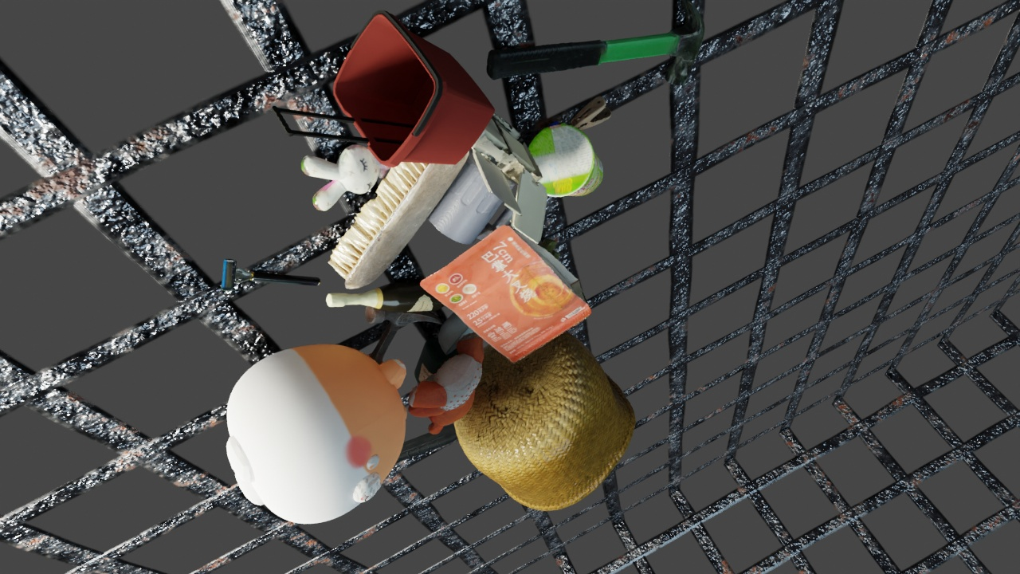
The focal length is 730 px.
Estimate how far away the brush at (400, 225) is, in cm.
96.3
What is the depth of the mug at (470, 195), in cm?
101.4
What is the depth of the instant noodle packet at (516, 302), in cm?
109.4
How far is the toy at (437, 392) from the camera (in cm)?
121.3
